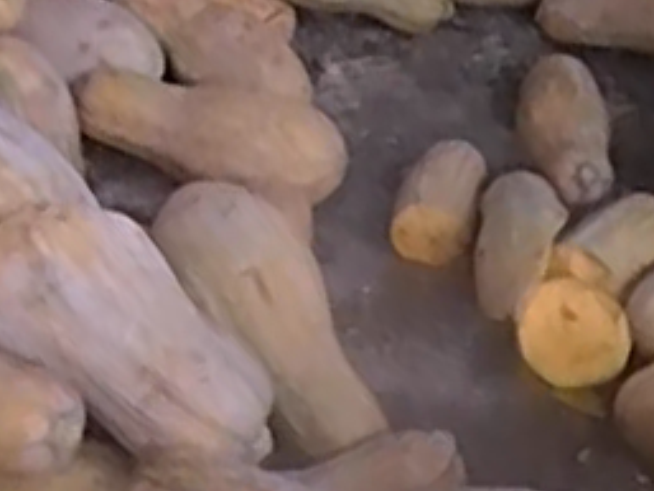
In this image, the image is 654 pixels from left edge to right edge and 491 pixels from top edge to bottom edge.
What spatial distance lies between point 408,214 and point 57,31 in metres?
0.51

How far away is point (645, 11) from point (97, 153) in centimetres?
73.8

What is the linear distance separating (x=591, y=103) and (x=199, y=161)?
435 millimetres

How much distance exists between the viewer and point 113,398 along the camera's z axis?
1.09 meters

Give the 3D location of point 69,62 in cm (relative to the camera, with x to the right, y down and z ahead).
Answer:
(-29.2, -20.8, 164.6)

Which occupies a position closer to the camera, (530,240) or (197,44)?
(530,240)

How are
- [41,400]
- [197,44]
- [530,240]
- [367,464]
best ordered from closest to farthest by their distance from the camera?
[41,400], [367,464], [530,240], [197,44]

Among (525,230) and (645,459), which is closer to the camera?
(645,459)

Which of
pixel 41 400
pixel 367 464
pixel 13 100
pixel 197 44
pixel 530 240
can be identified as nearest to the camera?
pixel 41 400

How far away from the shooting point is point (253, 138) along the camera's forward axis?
1515 mm

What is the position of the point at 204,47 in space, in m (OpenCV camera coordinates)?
(-0.142, -0.230, 1.679)

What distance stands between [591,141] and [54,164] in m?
0.65

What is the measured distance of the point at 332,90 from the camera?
6.089 feet

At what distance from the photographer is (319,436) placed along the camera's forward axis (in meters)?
1.22

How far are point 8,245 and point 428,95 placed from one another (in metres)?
0.86

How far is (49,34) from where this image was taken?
5.610 feet

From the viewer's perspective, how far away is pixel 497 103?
6.161ft

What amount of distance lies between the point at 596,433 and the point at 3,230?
0.56 metres

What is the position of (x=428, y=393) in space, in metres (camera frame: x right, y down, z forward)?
(0.094, 0.136, 1.361)

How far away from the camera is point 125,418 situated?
1095 millimetres

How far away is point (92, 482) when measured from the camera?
1110 mm

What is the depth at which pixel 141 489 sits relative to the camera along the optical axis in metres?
1.01
